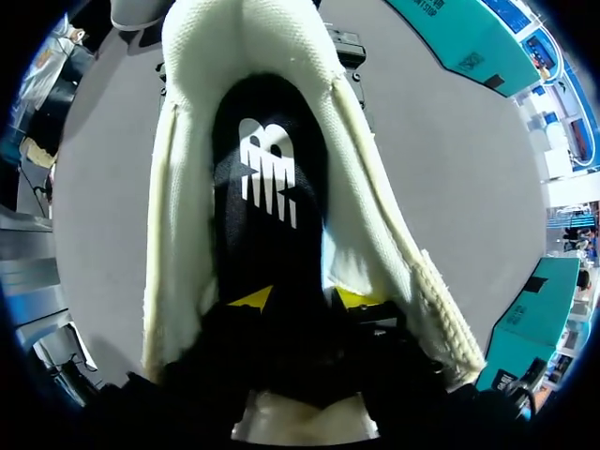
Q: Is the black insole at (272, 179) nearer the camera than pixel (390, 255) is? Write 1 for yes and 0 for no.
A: 0
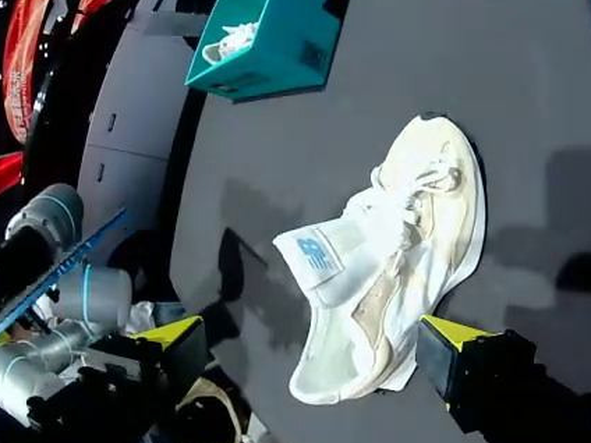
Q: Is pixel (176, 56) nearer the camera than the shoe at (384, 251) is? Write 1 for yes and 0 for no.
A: 0
